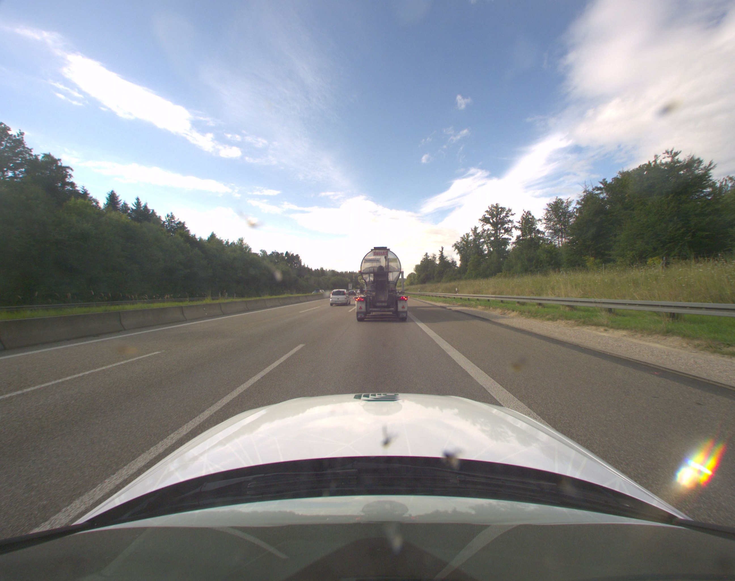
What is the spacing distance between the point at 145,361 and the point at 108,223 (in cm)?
3992

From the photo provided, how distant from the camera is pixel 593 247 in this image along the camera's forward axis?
4409 centimetres

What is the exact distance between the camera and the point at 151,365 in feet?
19.2

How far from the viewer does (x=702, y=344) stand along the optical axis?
238 inches

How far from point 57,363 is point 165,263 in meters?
42.9

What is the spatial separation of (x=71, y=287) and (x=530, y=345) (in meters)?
41.9

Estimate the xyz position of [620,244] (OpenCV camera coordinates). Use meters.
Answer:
(38.02, -6.66, 42.18)

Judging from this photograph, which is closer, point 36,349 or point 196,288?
point 36,349

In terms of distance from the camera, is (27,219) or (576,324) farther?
(27,219)

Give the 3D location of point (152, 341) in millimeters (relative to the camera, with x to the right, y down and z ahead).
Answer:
(-6968, 1632, 8726)

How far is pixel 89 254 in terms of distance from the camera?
96.0 feet

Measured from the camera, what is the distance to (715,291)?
9436mm

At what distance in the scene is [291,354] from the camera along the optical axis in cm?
663

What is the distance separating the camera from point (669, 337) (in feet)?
22.5

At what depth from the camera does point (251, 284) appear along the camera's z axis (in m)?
69.3

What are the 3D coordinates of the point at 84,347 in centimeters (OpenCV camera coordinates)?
(-837, 167, 799)

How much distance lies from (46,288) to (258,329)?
1212 inches

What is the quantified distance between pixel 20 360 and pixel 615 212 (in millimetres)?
65482

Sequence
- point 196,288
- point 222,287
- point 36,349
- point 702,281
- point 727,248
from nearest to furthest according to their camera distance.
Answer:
1. point 36,349
2. point 702,281
3. point 727,248
4. point 196,288
5. point 222,287

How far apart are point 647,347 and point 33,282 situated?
42887 mm

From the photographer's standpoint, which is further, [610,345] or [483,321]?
[483,321]

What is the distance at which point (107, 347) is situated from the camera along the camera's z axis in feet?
25.9

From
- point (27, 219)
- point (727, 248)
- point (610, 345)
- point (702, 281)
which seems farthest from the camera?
point (727, 248)
